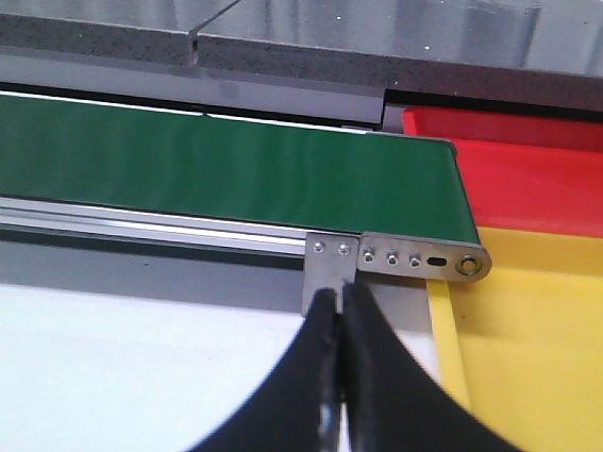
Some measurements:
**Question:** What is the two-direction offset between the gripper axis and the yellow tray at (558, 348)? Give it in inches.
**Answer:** Go 5.5in to the right and 5.9in down.

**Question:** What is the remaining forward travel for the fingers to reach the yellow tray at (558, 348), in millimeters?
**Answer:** Still 188mm.

